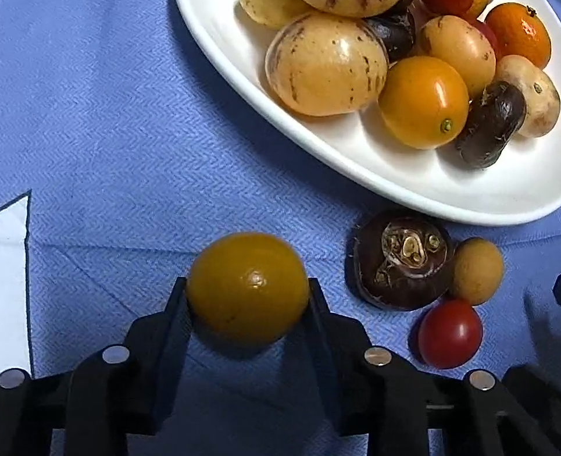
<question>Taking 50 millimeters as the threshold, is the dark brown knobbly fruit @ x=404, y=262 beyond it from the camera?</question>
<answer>Yes.</answer>
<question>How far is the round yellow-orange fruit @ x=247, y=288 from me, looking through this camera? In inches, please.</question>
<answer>Around 3.8 inches.</answer>
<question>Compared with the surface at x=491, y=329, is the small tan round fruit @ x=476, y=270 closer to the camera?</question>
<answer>Yes.</answer>
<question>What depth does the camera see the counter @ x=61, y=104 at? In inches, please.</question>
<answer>Around 5.1 inches.</answer>
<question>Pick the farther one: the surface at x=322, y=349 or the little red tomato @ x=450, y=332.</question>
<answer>The little red tomato @ x=450, y=332.</answer>
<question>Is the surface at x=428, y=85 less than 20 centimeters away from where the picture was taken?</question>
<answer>Yes.</answer>
